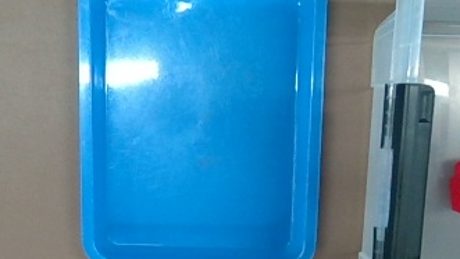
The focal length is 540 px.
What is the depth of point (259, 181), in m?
0.626
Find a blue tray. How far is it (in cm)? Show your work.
Location: (202, 57)
Edges: (81, 120), (320, 120)
Size in the image = 320 - 81 = 239 px
Real size ≈ 26.4 cm
Depth = focal length × real size / size in the image = 540 × 26.4 / 239 = 59.6 cm
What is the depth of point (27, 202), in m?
0.635
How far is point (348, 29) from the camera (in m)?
0.598
